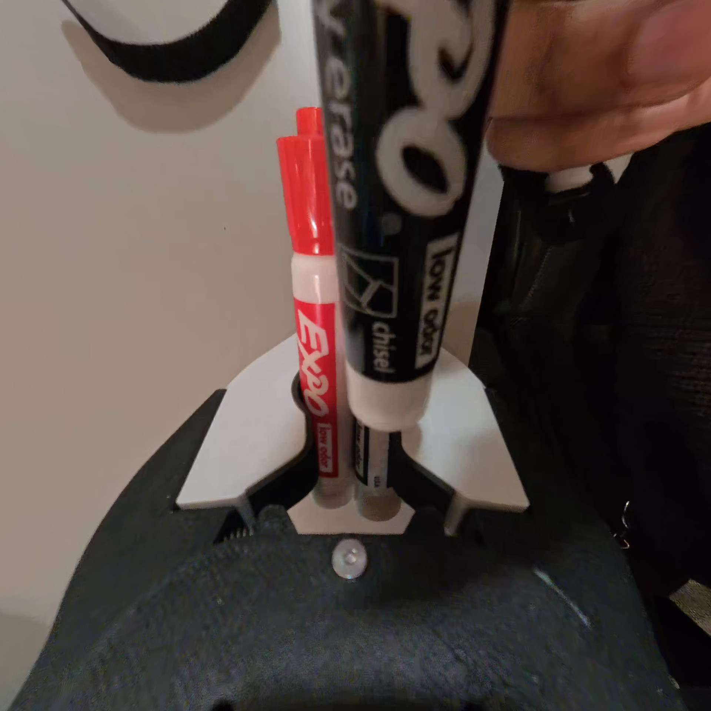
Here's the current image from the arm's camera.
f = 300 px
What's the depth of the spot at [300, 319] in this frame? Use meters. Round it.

0.08 m

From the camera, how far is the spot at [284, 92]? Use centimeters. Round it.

17 cm

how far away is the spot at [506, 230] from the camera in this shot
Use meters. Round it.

0.25 m

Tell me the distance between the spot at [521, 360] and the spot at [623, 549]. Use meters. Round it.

0.17 m

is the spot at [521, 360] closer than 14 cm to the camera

no

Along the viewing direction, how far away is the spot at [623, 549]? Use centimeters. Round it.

24 cm

